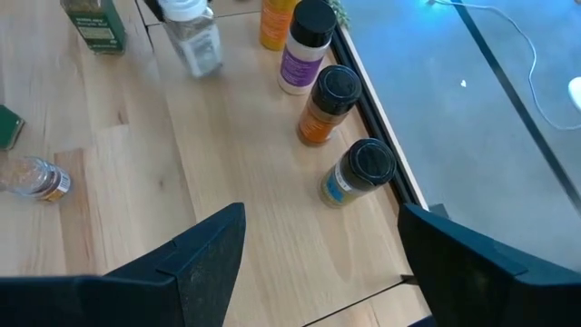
Tell me the distance from the viewpoint to the point at (350,194).
[a] 448 mm
[b] 286 mm
[c] 117 mm
[d] 183 mm
-> [b] 286 mm
Using depth, how far is the point at (298,127) from the point at (520,265)?
[a] 312 mm
[b] 455 mm
[c] 214 mm
[d] 665 mm
-> [a] 312 mm
Distance from camera: which is greater, the point at (86,191) or the point at (369,74)?
[a] the point at (369,74)
[b] the point at (86,191)
-> [a] the point at (369,74)
is the camera less than 100 mm away from the point at (520,265)
[a] Yes
[b] No
-> [a] Yes
For this image, determine the depth of the point at (51,194).
[a] 312 mm
[b] 203 mm
-> [a] 312 mm
depth check: the point at (507,92) vs the point at (298,127), which is farther
[a] the point at (507,92)
[b] the point at (298,127)
-> [a] the point at (507,92)
Kindly provide the distance between the point at (507,92) and the point at (350,194).
[a] 1811 mm
[b] 3840 mm
-> [a] 1811 mm
